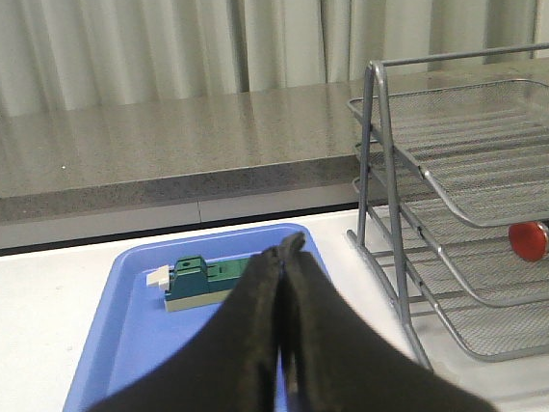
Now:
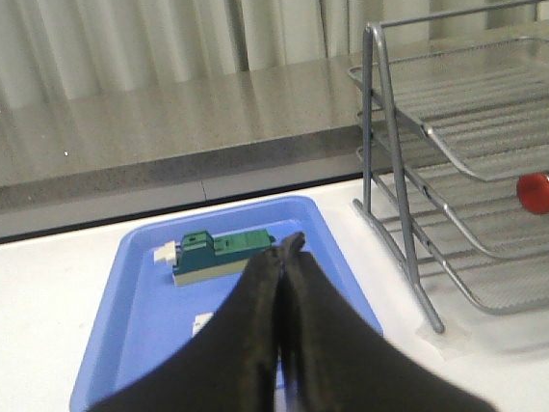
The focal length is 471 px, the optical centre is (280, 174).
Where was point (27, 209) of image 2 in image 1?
[21, 223]
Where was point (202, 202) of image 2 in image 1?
[197, 224]
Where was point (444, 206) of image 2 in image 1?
[438, 248]
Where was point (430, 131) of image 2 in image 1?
[426, 173]
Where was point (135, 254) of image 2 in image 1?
[128, 275]
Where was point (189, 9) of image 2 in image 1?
[193, 28]
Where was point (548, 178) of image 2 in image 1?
[540, 226]
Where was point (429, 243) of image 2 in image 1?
[421, 283]
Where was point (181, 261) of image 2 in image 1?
[173, 287]
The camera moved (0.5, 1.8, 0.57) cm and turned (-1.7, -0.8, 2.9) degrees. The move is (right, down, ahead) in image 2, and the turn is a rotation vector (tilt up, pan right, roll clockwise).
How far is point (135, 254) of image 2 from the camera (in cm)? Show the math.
Same point in image 1: (128, 275)
Lens distortion: small
Corrected for the turn = (128, 275) rotated by (1.7, 0.8, -2.9) degrees = (141, 267)
Parallax in y = 267 - 254 = 13 px
Pixels from centre = 267 - 174 = 93 px
Depth = (focal length * move down - pixels from centre * move ahead) / parallax = (471 * 1.8 - 93 * 0.57) / 13 = (847.8 - 53.01) / 13 = 794.79 / 13 = 61.1 cm
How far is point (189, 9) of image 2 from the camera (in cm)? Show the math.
Same point in image 1: (193, 28)
Lens distortion: small
Corrected for the turn = (193, 28) rotated by (1.7, 0.8, -2.9) degrees = (191, 17)
Parallax in y = 17 - 9 = 8 px, too small to triangulate
Estimated depth ~ 121.2 cm
